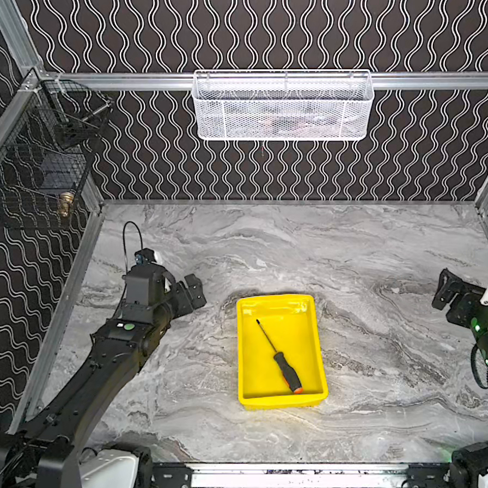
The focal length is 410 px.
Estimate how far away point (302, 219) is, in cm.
119.3
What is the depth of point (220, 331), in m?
0.967
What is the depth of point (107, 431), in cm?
82.7
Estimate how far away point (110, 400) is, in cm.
53.9
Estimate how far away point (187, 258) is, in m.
1.101
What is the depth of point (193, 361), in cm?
92.0
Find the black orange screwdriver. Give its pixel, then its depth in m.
(288, 376), 0.876 m
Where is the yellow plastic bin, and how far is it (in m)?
(291, 323), 0.965 m
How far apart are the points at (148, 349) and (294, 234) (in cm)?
62.5
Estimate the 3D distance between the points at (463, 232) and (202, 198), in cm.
77.7
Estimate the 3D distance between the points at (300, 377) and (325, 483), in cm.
20.4
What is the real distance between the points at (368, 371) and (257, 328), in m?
0.269
